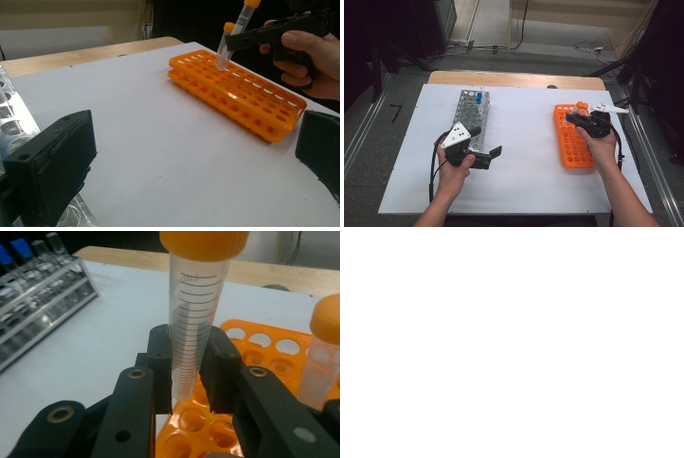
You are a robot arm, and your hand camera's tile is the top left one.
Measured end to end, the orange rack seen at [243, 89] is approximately 24 cm.
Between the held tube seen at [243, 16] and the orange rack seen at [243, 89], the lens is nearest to the held tube.
